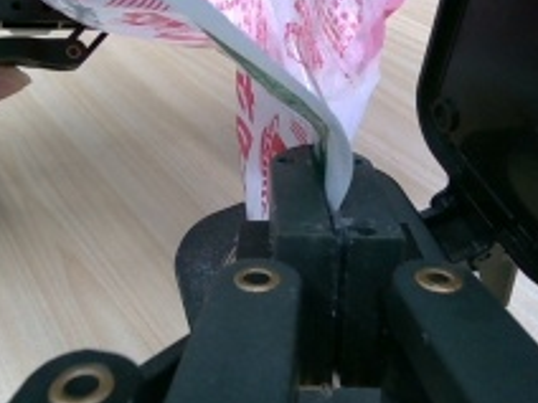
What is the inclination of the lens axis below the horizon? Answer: 53 degrees
